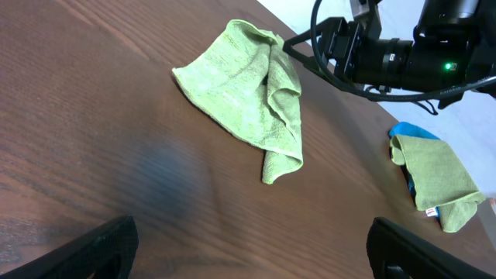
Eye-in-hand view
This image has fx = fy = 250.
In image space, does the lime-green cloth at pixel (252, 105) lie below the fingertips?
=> no
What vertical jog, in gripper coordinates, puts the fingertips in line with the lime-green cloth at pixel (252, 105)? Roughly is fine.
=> 0.04 meters down
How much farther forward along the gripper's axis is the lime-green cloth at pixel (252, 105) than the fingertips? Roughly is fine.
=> 0.27 meters
